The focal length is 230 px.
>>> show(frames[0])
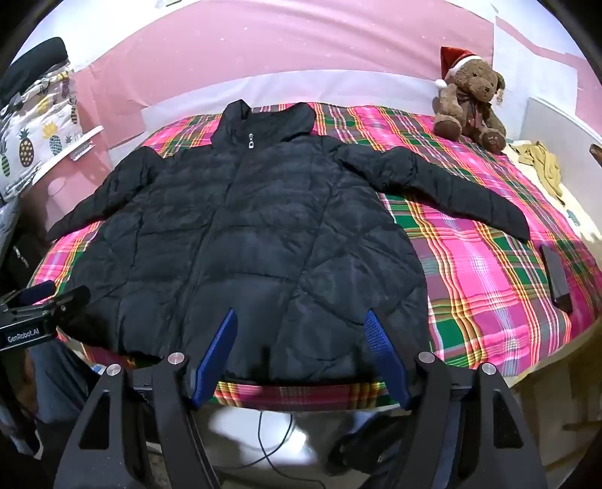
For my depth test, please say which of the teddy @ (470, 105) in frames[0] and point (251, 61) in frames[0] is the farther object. Point (251, 61) in frames[0], I'd say.
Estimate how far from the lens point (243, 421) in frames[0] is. I'd say 489 mm.
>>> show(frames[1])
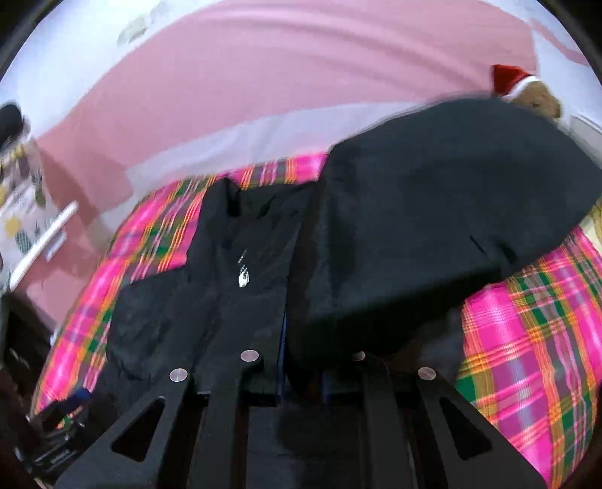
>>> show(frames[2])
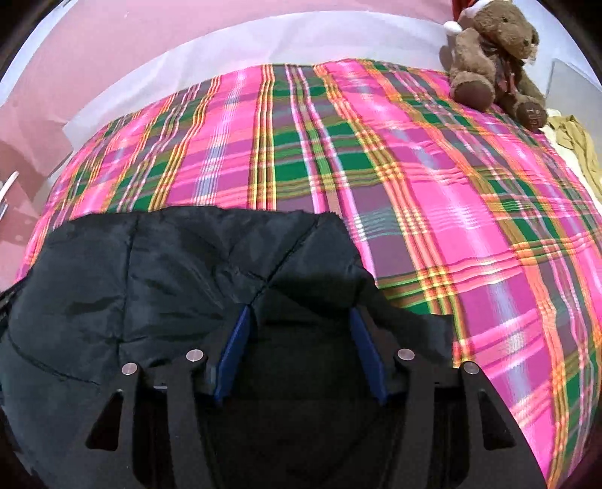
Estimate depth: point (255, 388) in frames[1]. It's roughly 63 mm from the lens.
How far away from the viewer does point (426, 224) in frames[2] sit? Estimated at 188 mm.
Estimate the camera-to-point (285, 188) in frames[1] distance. 481 mm or so.
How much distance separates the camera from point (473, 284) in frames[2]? Roughly 151 mm from the viewpoint.
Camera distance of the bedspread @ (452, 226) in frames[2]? It's 184 mm away.
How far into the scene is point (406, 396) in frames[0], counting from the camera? About 61 mm from the camera.
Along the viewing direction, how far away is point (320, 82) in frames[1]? It's roughly 531 mm from the lens.
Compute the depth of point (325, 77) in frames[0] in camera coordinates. Roughly 744 mm from the viewpoint.
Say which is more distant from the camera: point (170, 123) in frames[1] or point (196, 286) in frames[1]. I think point (170, 123) in frames[1].
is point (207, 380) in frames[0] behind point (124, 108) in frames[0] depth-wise No
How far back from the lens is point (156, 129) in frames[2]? 382 mm, roughly.
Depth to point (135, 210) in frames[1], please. Maybe 672 mm.
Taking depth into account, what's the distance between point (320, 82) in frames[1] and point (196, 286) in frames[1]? They're about 615 mm apart.
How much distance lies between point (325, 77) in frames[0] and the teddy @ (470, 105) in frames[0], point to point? About 603 mm, straight-line.
